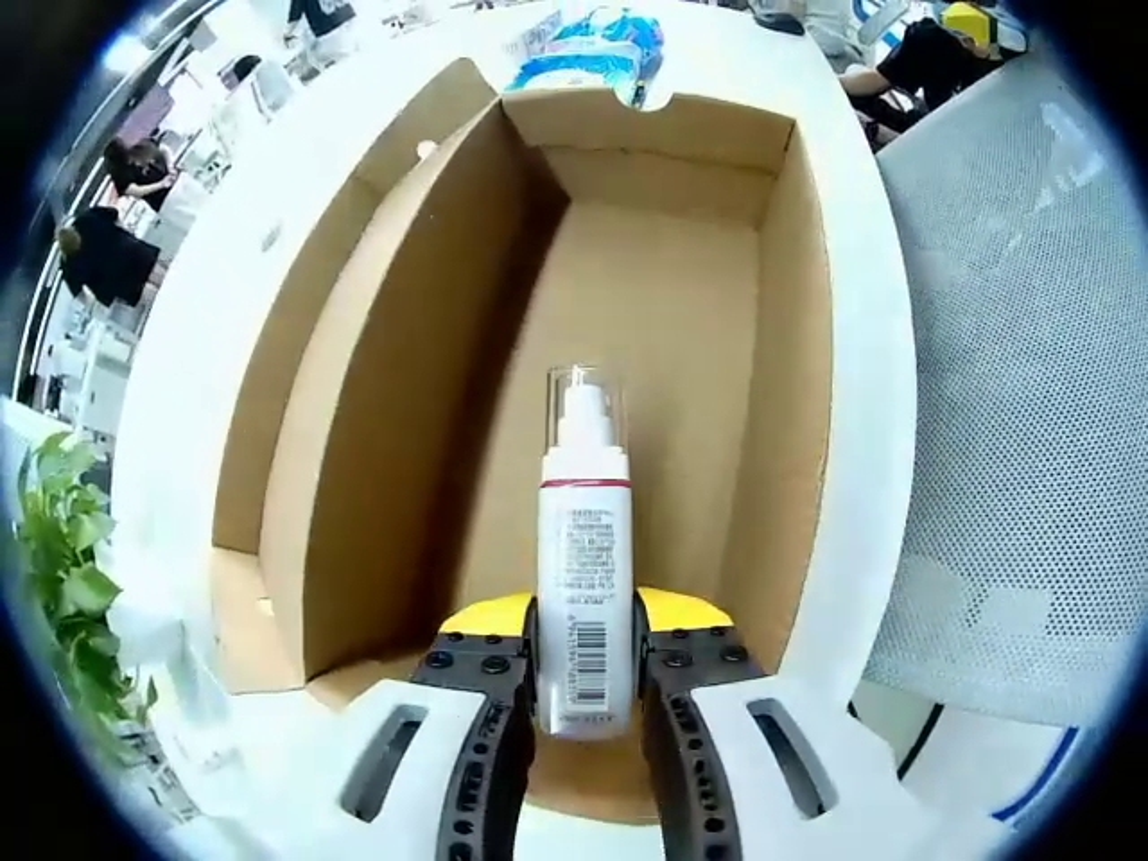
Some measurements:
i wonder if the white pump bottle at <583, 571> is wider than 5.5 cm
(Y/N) N
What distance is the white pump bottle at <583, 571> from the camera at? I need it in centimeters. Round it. Around 10 cm
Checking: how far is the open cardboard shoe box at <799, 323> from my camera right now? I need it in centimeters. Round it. Around 12 cm
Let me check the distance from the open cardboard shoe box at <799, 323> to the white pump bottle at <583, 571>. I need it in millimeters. Around 114 mm
